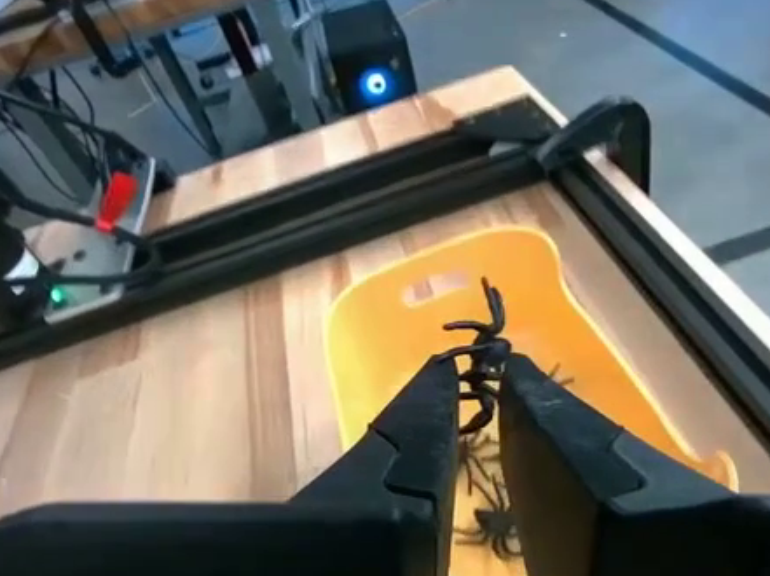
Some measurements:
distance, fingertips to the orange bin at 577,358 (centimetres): 14.3
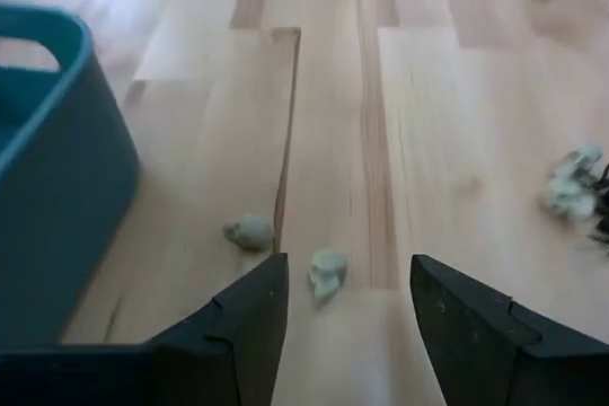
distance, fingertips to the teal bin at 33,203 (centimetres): 9.1
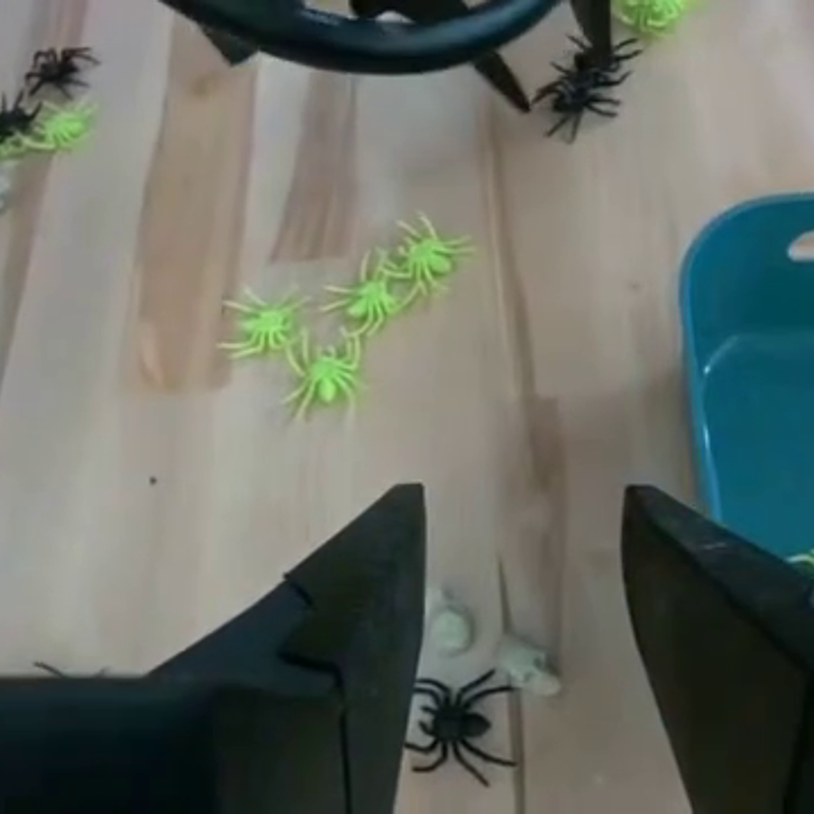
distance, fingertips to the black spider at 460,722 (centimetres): 11.3
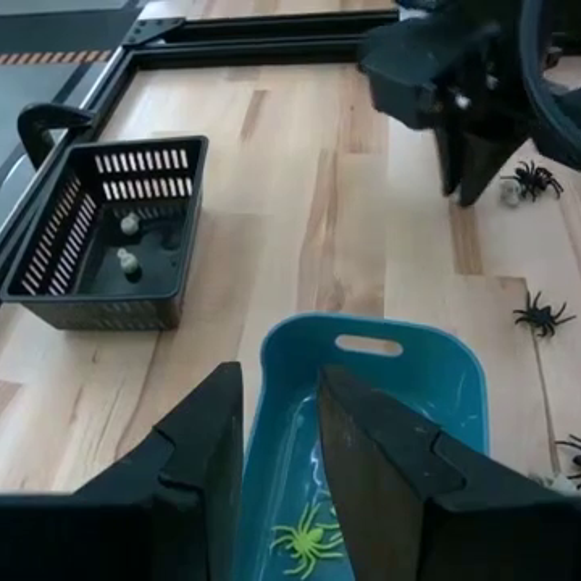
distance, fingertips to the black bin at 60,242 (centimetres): 30.3
